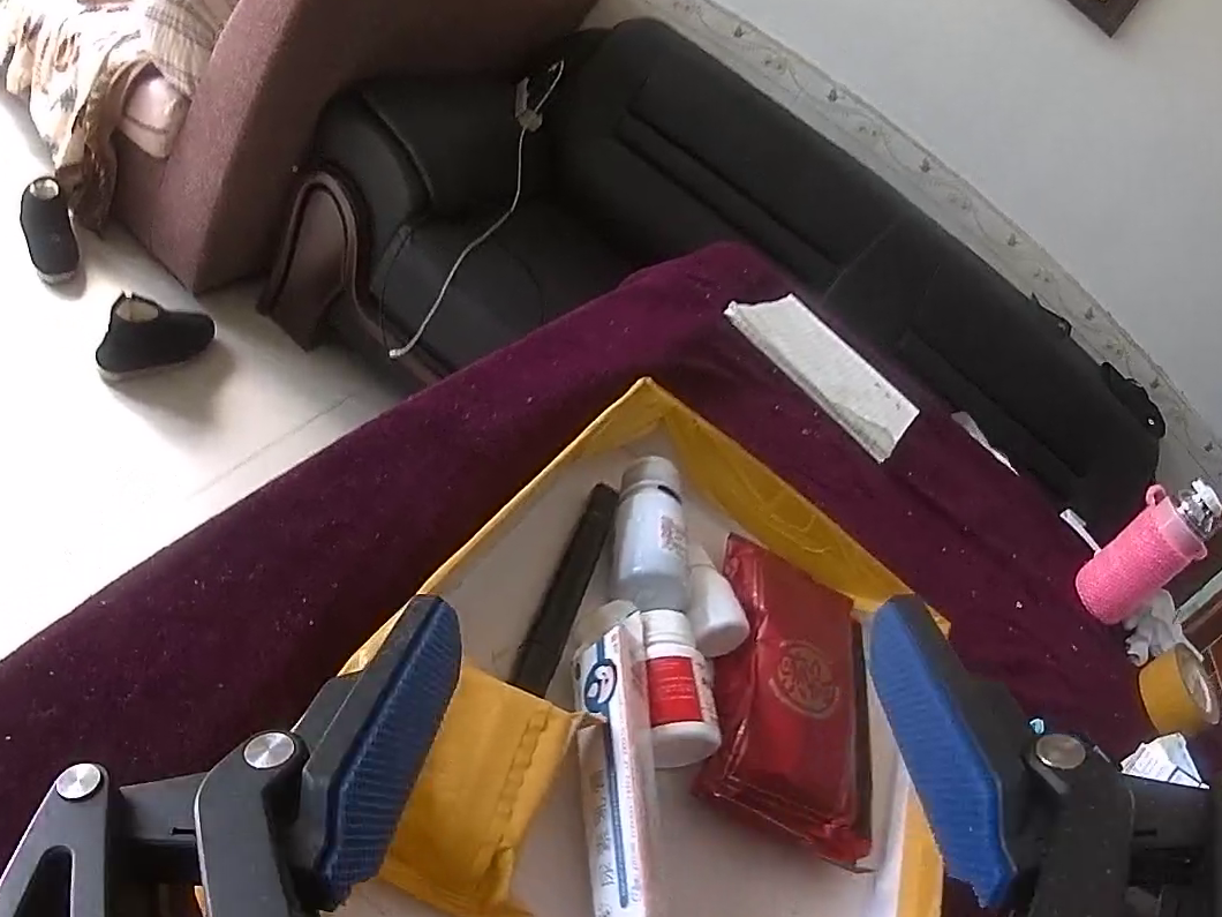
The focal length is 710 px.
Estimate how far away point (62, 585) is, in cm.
70.7
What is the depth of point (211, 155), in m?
1.036
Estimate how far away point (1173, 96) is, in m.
1.305
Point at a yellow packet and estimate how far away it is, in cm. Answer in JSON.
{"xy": [476, 782], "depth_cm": 17.4}
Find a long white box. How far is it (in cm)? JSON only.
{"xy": [619, 811], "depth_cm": 19.5}
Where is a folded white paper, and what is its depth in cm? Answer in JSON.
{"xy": [824, 373], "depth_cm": 63.9}
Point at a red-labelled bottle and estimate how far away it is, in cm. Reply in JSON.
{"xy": [674, 690], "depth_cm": 24.2}
